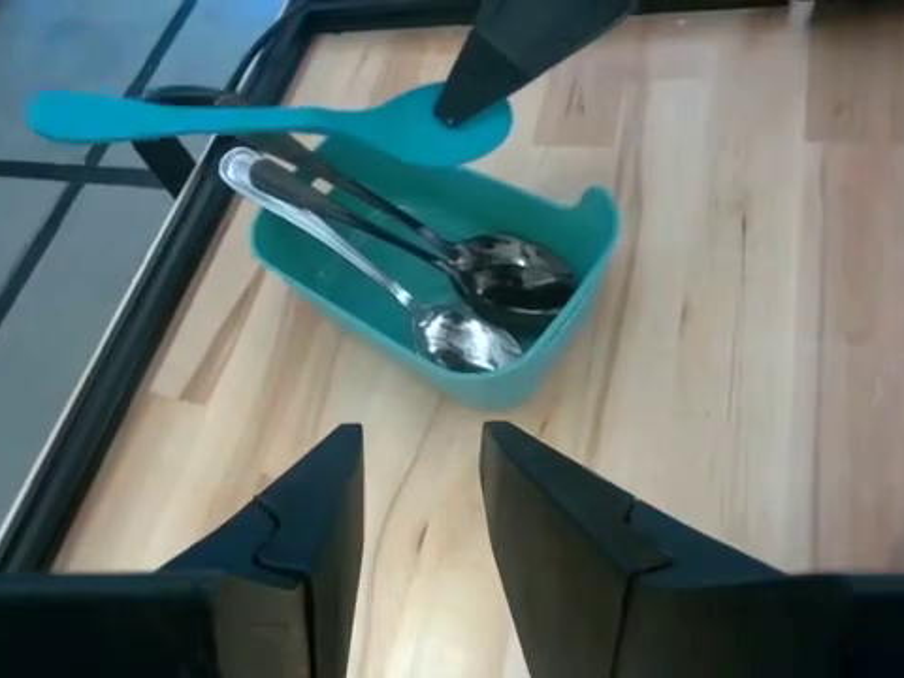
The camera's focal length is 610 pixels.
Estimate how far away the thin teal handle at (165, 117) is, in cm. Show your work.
Physical size ~ 11.2 cm
Edges: (27, 117), (351, 117)
Apparent size = 351 - 27 = 324 px
Distance = focal length * physical size / apparent size = 610 * 11.2 / 324 = 21.1 cm
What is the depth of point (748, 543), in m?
0.225
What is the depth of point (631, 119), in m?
0.330
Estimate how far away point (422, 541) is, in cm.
26.1
